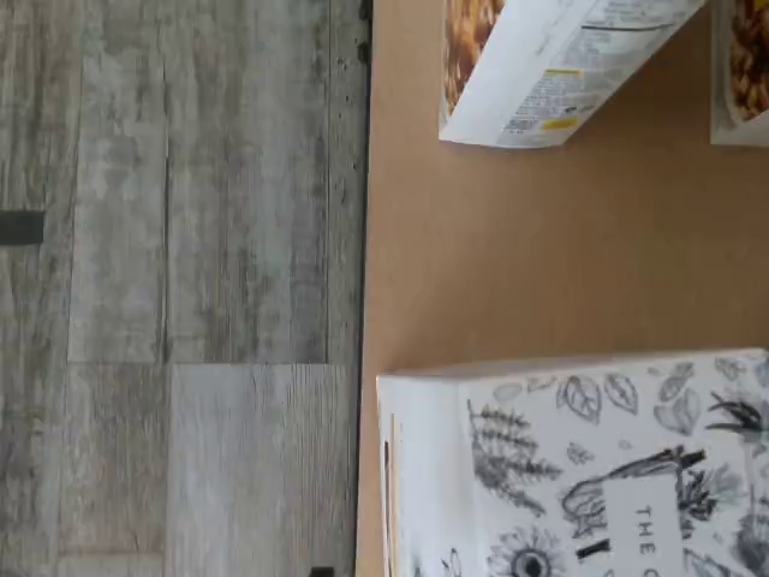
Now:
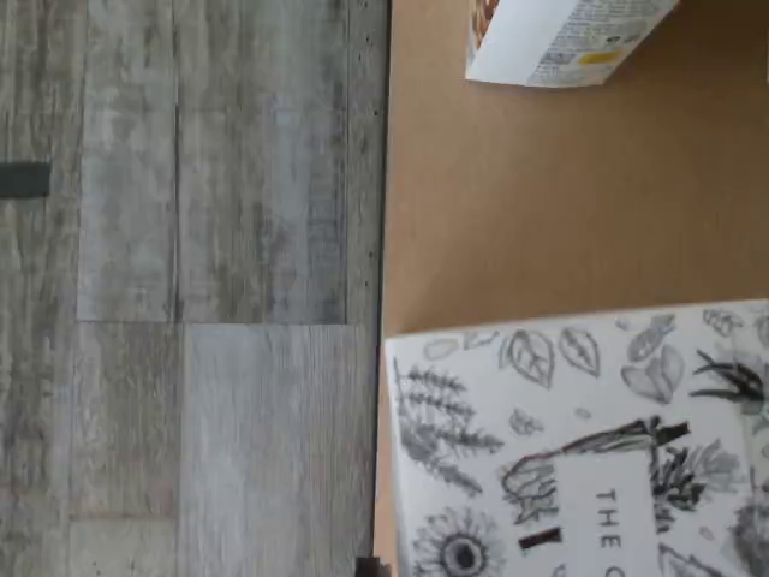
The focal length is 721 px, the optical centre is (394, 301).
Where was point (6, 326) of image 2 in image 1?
out of view
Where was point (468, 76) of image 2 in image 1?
[440, 137]
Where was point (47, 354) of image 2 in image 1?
[38, 394]
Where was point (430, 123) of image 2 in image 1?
[407, 179]
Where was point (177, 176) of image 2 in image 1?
[166, 224]
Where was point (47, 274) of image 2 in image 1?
[40, 317]
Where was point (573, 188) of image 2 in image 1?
[538, 238]
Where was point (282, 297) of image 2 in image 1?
[267, 338]
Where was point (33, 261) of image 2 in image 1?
[26, 305]
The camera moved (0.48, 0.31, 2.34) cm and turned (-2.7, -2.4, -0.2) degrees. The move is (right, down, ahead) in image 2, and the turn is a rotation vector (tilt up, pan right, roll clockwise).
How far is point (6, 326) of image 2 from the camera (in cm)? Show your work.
Match in image 1: out of view, so can't triangulate
Estimated depth ≈ 36.5 cm
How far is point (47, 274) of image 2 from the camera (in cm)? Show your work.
Match in image 1: (40, 317)
Lens distortion: small
Corrected for the turn = (40, 317) rotated by (2.7, 2.4, 0.2) degrees = (77, 282)
Shift in x = 77 - 47 = 30 px
Pixels from centre = 77 - 394 = -317 px
Depth = (focal length · move right - pixels from centre · move ahead) / shift = (721 · 0.48 - (-317) · 2.34) / 30 = (346.08 - (-741.78)) / 30 = 1087.86 / 30 = 36.3 cm
